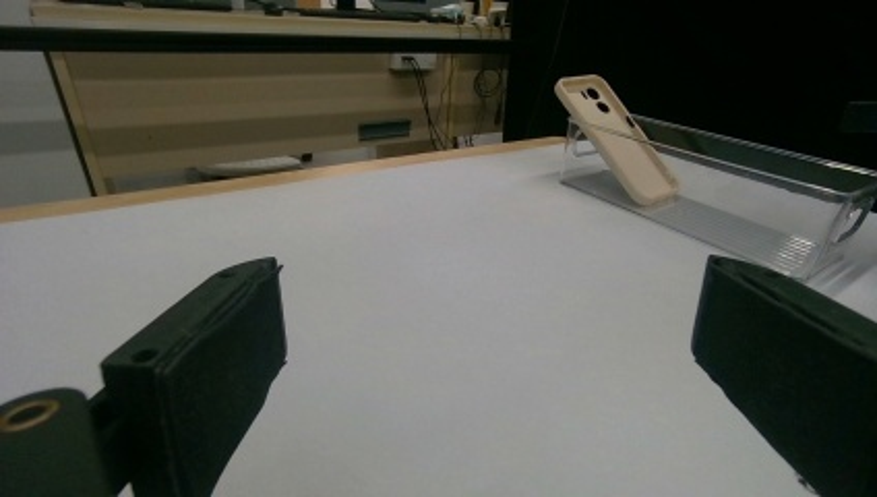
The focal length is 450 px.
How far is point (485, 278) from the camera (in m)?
0.324
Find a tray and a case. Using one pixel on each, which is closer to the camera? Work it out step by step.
Tray: pixel (722, 226), depth: about 42.9 cm
Case: pixel (617, 141), depth: about 48.1 cm
Compare the depths: 42.9 < 48.1
Closer: tray
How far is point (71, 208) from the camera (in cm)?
43.3
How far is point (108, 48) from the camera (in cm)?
89.5
